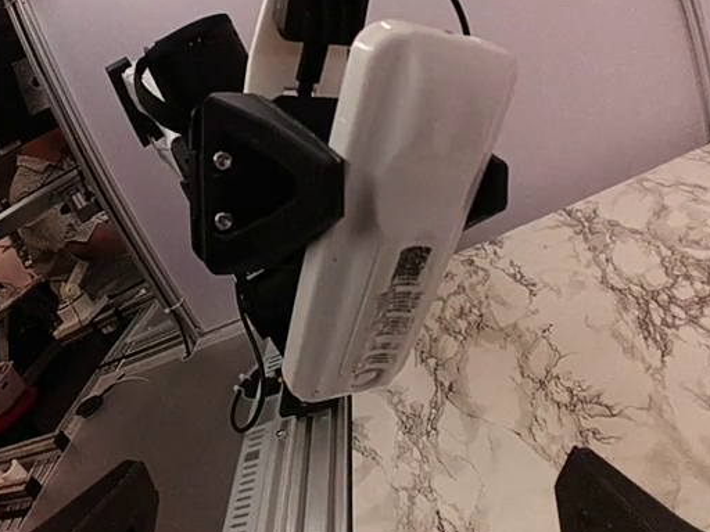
Let me know the depth of the spot at pixel column 513, row 133. A rough figure will do. -> 70 centimeters
How far is the spot at pixel column 189, row 511 from me, looking through this camera? A rough figure will do. -> 43 centimeters
Which is farther from the spot the photo was taken from, the spot at pixel column 689, row 351 or the spot at pixel column 108, row 403? -> The spot at pixel column 108, row 403
Which is nearer to the camera, would you say: the spot at pixel column 197, row 96 or the spot at pixel column 655, row 427? -> The spot at pixel column 197, row 96
I need to know if the spot at pixel column 321, row 457 is closer than 90 centimeters to the camera. Return a boolean. -> True
